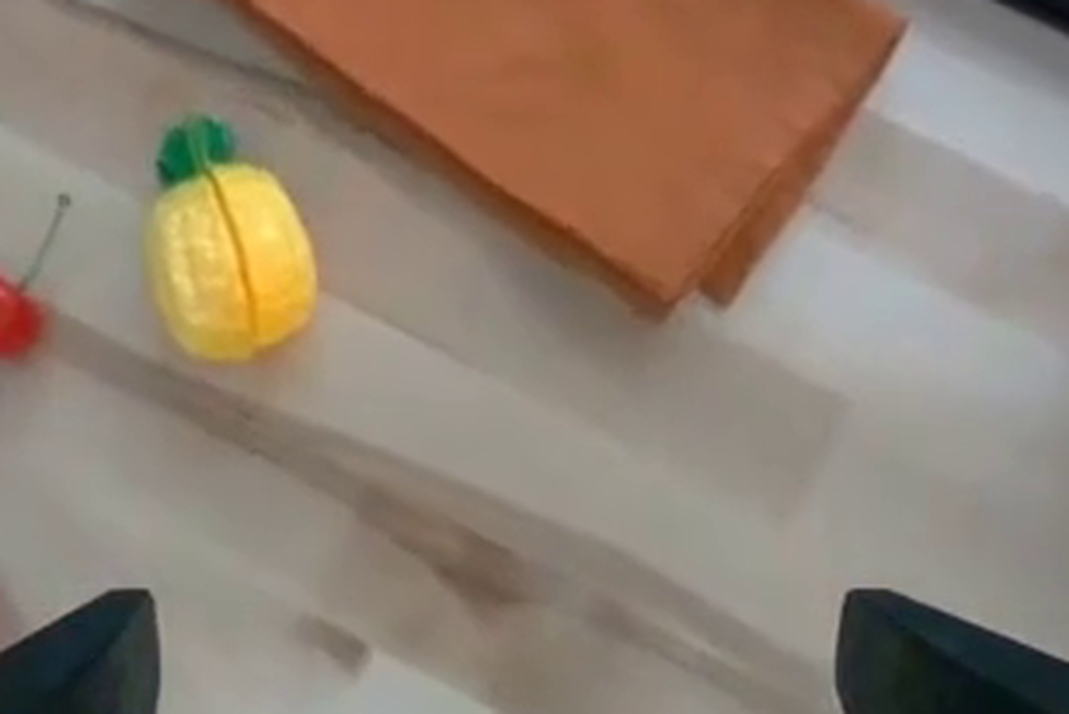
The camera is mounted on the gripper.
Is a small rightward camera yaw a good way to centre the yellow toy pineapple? no
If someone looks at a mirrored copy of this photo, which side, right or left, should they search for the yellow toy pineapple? right
